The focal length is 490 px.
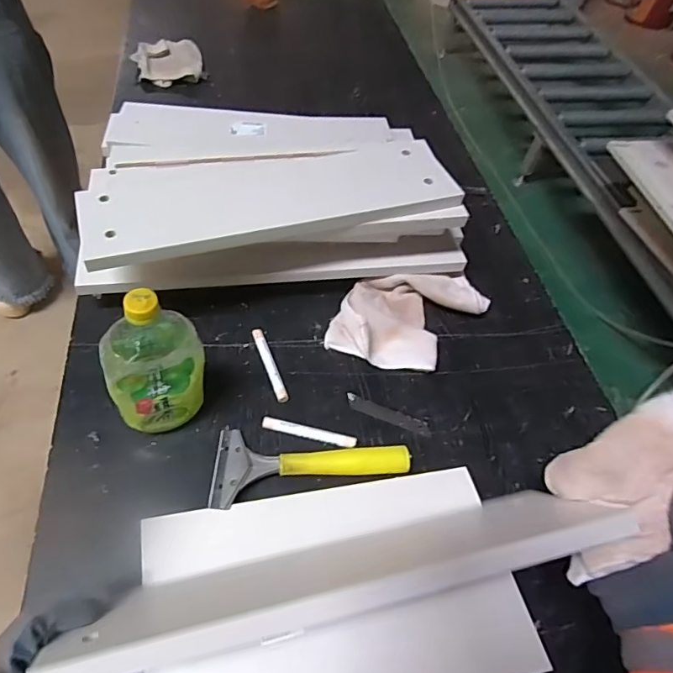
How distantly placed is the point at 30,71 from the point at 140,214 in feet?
2.713

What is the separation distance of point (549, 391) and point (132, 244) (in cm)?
54.2

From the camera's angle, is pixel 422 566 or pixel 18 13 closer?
pixel 422 566

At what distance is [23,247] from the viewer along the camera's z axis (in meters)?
1.425

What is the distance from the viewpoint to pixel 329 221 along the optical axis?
640 mm

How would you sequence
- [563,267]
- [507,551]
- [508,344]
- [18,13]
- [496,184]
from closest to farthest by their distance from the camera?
[507,551], [508,344], [18,13], [563,267], [496,184]

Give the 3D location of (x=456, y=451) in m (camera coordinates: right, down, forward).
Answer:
(0.134, 0.134, 0.585)

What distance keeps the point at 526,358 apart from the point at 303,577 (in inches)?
15.92

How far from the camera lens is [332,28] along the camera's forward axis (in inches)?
57.04

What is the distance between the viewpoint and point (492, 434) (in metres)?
0.606

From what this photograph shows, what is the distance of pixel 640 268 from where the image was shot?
1.730 metres

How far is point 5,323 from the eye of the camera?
1.471 metres

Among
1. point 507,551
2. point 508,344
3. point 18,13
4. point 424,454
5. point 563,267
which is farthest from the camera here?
point 563,267

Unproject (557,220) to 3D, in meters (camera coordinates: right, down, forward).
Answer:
(0.909, -0.485, 2.236)

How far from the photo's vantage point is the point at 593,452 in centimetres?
45.5

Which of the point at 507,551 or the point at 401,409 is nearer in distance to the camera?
the point at 507,551

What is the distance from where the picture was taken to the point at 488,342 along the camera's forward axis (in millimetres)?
695

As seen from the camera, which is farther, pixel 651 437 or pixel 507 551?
pixel 507 551

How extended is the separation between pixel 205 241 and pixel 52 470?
318mm

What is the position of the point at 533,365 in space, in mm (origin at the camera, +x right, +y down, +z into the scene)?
(251, 39, 680)

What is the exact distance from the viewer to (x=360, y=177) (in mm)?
668

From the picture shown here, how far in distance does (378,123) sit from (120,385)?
711mm

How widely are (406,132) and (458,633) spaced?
32.12 inches
